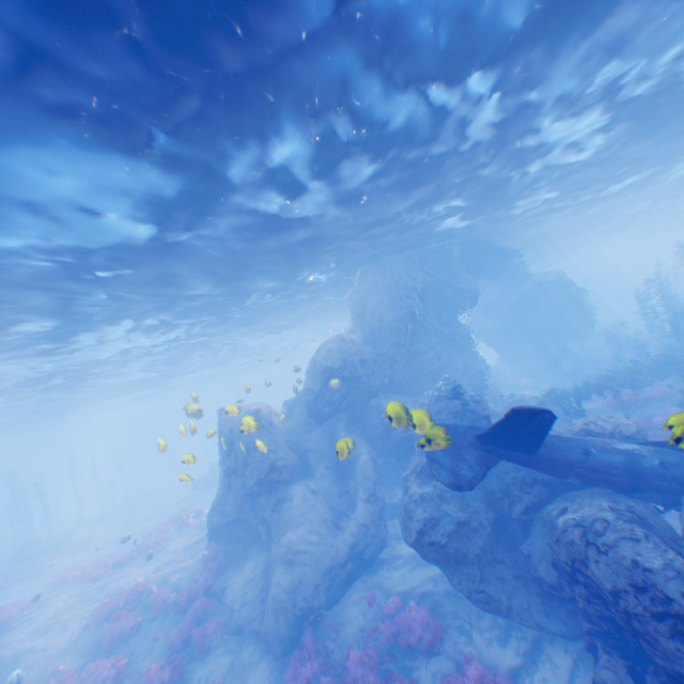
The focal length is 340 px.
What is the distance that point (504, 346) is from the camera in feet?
111

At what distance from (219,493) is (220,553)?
101 inches

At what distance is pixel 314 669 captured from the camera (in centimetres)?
1011

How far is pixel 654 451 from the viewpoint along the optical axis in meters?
9.24

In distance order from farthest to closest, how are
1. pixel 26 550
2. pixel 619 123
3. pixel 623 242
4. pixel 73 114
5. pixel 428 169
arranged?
pixel 623 242 > pixel 26 550 > pixel 619 123 > pixel 428 169 > pixel 73 114

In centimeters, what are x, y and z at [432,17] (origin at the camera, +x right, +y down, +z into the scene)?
(186, -669, 705)

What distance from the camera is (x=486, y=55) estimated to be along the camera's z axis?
8.44m

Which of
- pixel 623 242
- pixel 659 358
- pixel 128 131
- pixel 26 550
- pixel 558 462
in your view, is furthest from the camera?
pixel 623 242

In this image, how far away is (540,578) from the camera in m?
9.04

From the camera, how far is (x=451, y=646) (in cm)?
991

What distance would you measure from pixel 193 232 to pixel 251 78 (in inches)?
241

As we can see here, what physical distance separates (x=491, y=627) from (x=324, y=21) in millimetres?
15520

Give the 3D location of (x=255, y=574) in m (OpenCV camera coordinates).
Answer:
(-3.38, 9.13, 13.43)

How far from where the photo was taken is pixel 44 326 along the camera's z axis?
51.3ft

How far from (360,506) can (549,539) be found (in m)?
7.44

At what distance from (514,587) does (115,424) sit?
89951mm

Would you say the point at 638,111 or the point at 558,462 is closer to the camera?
the point at 558,462

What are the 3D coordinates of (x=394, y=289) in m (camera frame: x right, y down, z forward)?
(3.08, -3.08, 19.94)

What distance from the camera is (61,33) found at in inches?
213

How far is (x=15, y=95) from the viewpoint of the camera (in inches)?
238

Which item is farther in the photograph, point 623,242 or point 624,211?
point 623,242

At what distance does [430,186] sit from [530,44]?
5.78m

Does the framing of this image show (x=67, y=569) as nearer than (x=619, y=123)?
No
